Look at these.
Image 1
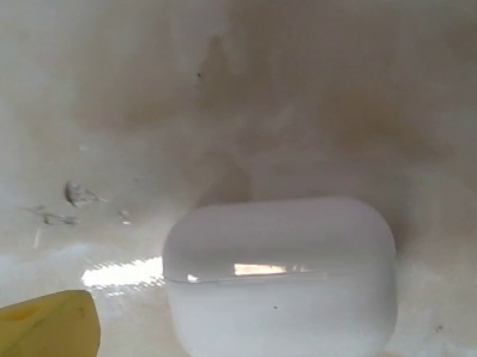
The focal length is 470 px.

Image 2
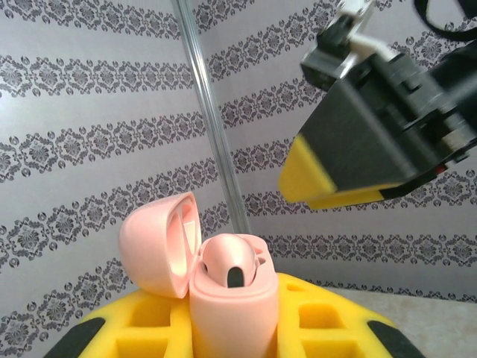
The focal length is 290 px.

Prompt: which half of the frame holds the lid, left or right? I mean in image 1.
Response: right

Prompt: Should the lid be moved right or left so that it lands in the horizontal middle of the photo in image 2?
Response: right

